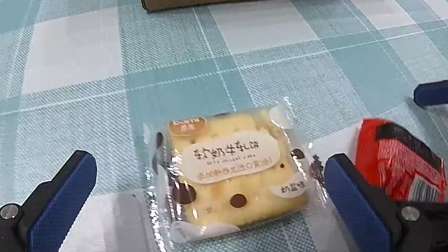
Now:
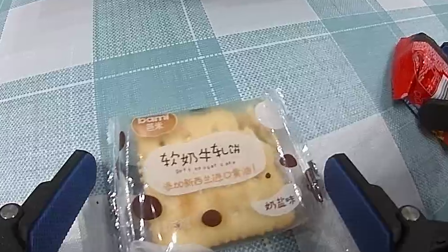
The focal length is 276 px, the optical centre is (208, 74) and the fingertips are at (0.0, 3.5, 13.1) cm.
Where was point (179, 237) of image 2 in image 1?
[211, 218]
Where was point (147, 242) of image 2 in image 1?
[185, 222]
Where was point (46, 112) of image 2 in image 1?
[81, 118]
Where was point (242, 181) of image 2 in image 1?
[261, 170]
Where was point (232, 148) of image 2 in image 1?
[252, 144]
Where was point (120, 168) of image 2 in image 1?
[158, 163]
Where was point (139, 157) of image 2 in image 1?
[175, 153]
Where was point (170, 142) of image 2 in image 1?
[201, 140]
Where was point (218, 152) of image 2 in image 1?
[241, 147]
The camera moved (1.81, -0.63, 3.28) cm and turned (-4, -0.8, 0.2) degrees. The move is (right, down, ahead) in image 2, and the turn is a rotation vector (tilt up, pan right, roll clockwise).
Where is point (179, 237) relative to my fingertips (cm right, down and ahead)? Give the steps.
Same point in image 1: (211, 218)
Lens distortion: too large to triangulate
Depth by eye: about 11.5 cm
Right of the camera: about -1.4 cm
Down from the camera: about 7.8 cm
From the fingertips = (right, down, depth) - fingertips = (-1.4, 7.8, 11.5) - (0.0, 3.5, 13.1) = (-1.4, 4.3, -1.6) cm
Between the fingers? no
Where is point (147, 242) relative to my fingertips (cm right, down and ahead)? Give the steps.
Same point in image 1: (185, 222)
Lens distortion: too large to triangulate
Depth by eye: about 11.3 cm
Right of the camera: about -3.0 cm
Down from the camera: about 8.1 cm
From the fingertips = (right, down, depth) - fingertips = (-3.0, 8.1, 11.3) - (0.0, 3.5, 13.1) = (-3.0, 4.6, -1.8) cm
Between the fingers? no
